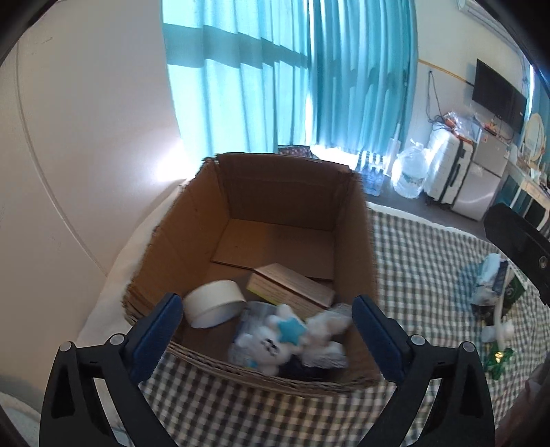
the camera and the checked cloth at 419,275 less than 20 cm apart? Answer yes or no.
no
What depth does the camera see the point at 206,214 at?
about 31.0 cm
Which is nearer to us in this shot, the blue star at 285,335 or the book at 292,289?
the blue star
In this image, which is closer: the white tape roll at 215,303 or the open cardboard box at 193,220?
the white tape roll
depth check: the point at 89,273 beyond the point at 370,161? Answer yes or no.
no
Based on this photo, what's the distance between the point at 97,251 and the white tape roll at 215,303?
about 27.8 cm
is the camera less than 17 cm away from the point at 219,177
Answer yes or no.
no
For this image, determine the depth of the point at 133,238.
about 38.3 cm
